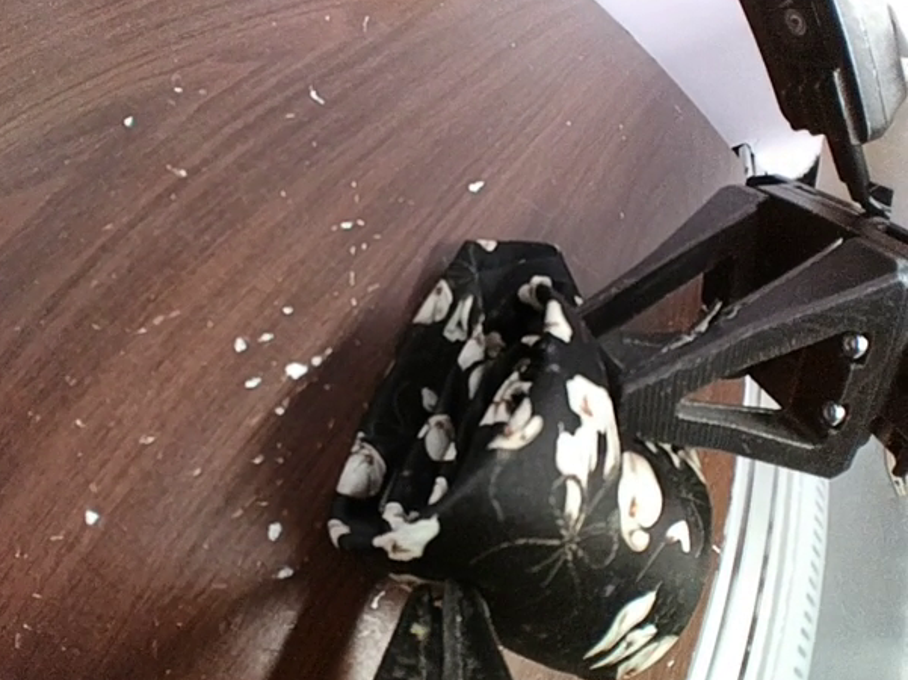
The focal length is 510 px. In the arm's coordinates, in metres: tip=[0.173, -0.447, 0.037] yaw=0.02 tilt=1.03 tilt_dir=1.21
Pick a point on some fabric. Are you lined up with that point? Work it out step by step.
Fabric: pixel (493, 478)
Spot straight below the gripper: (443, 602)
Offset right in the picture ≈ -0.008 m (as if seen from straight overhead; perspective puts the point's pixel right of the landing spot)
Offset up in the picture ≈ 0.020 m
Picture right, in the arm's axes = (cos(yaw), sin(yaw)) = (cos(0.02), sin(0.02)) = (1.000, 0.020)
Picture up, in the arm's axes = (-sin(yaw), cos(yaw)) = (-0.020, 1.000)
Move = offset right × picture right + offset up × picture up = -0.008 × (1.000, 0.020) + 0.020 × (-0.020, 1.000) = (-0.008, 0.020) m
New position = tip + move = (0.173, -0.447) + (-0.008, 0.020) = (0.165, -0.427) m
Length of the move = √((-0.008)² + 0.020²) = 0.022 m
Lined up (within 0.02 m)? 0.022 ≥ 0.02, so no
